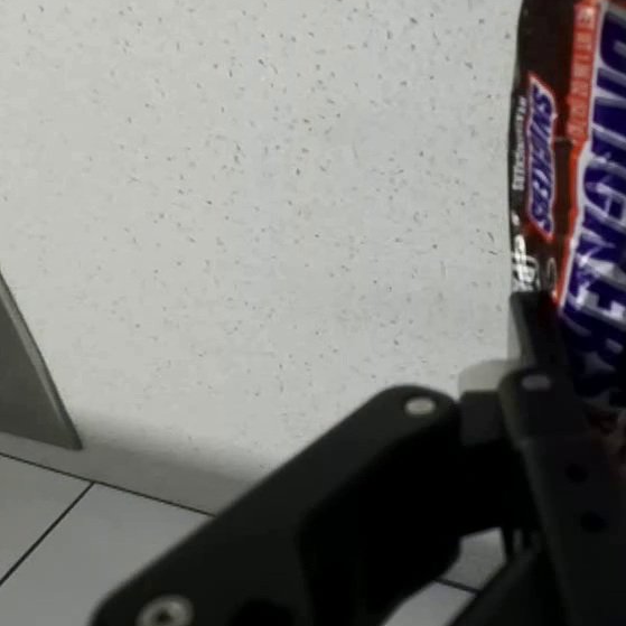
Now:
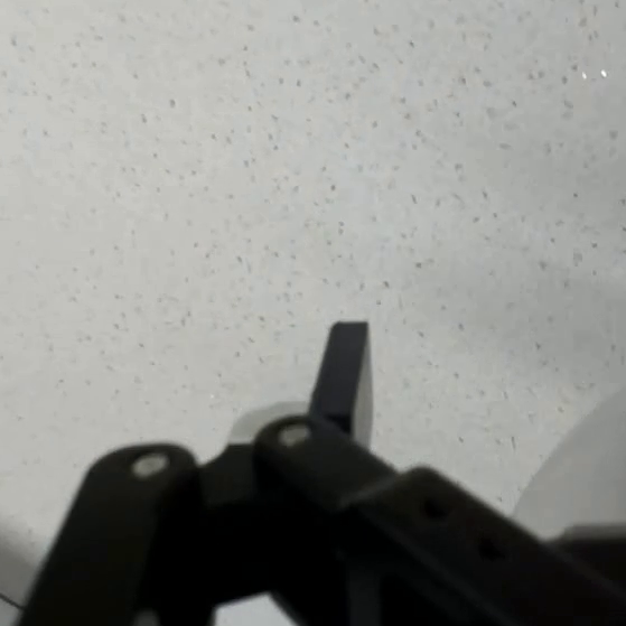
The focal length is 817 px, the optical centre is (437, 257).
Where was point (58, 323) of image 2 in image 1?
[131, 211]
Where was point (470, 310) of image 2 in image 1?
[510, 11]
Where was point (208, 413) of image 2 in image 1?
[296, 250]
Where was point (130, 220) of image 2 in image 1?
[148, 66]
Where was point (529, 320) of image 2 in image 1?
out of view
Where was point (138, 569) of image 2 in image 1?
on the gripper
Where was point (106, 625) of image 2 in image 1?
on the gripper
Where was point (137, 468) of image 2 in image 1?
on the gripper
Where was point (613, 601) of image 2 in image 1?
on the gripper
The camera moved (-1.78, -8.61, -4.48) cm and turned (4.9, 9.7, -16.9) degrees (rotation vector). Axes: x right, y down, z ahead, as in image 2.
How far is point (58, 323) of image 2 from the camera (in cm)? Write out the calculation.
Same point in image 1: (131, 211)
Lens distortion: small
With the camera's turn undone = (131, 211) rotated by (-4.9, -9.7, 16.9) degrees = (-16, 164)
Parallax in y = 164 - 323 = -159 px
Pixels from centre = 164 - 257 = -93 px
Depth = (focal length × move down - pixels from centre × move ahead) / parallax = (817 × (-8.61) - (-93) × (-4.48)) / (-159) = (-7034.37 - 416.64) / (-159) = -7451.01 / (-159) = 46.9 cm
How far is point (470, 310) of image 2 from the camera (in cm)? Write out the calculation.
Same point in image 1: (510, 11)
Lens distortion: small
With the camera's turn undone = (510, 11) rotated by (-4.9, -9.7, 16.9) degrees = (430, 97)
Parallax in y = 97 - 310 = -213 px
Pixels from centre = 97 - 257 = -160 px
Depth = (focal length × move down - pixels from centre × move ahead) / parallax = (817 × (-8.61) - (-160) × (-4.48)) / (-213) = (-7034.37 - 716.8) / (-213) = -7751.17 / (-213) = 36.4 cm
